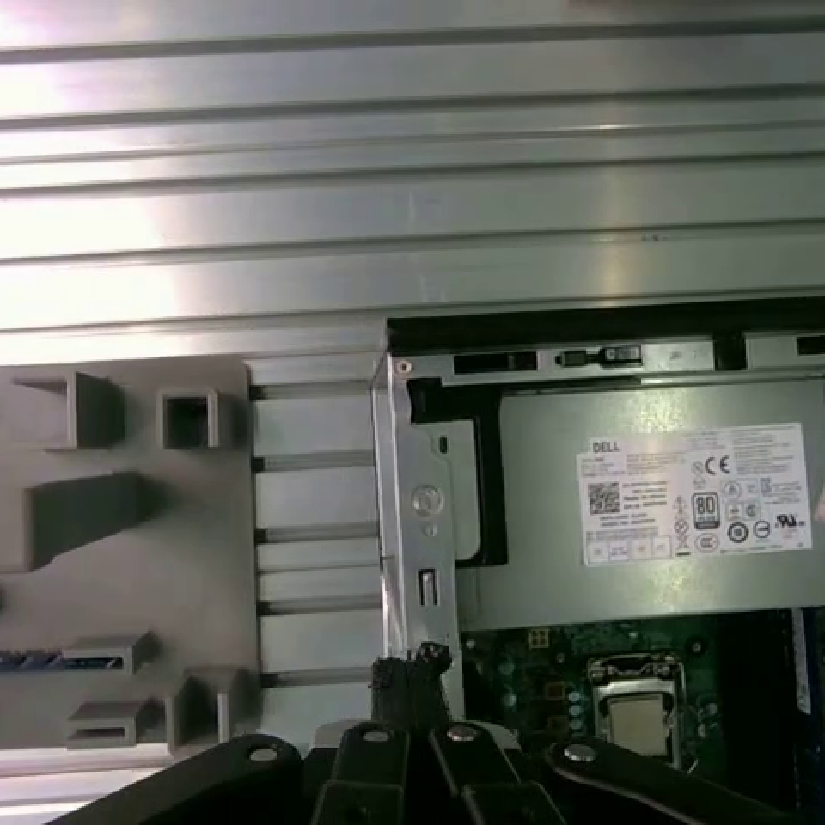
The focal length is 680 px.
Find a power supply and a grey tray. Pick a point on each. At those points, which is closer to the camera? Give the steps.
Power supply: at (523, 561), depth: about 22.2 cm
Grey tray: at (205, 568), depth: about 37.0 cm
Compare the depths: 22.2 < 37.0
Answer: power supply
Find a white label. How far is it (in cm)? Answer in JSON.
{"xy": [698, 494], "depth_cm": 22.5}
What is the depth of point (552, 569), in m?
0.22
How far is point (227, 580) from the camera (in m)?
0.37
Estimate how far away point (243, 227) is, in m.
0.38
